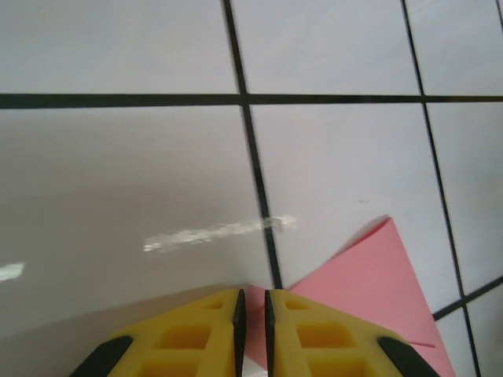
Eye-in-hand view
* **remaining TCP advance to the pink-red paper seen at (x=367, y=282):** 0.024 m
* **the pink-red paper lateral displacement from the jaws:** right 0.045 m
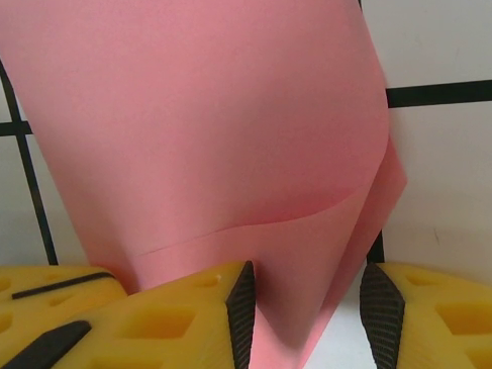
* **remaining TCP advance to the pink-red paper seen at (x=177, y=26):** 0.024 m
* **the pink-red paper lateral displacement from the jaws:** left 0.032 m
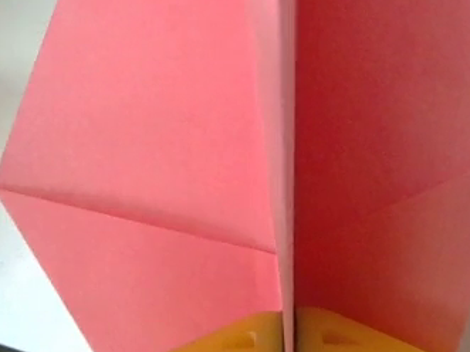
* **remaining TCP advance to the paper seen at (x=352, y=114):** 0.008 m
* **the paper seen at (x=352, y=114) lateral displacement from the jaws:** right 0.009 m
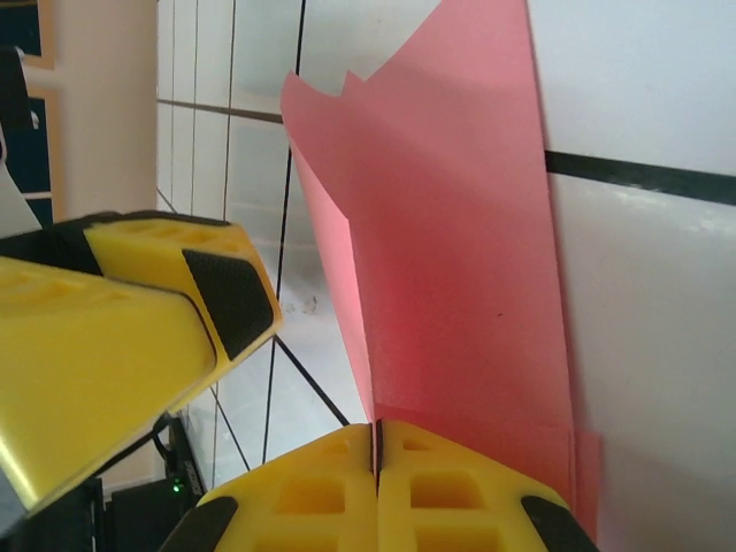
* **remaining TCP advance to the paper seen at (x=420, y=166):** 0.051 m
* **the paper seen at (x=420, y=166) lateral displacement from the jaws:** right 0.011 m
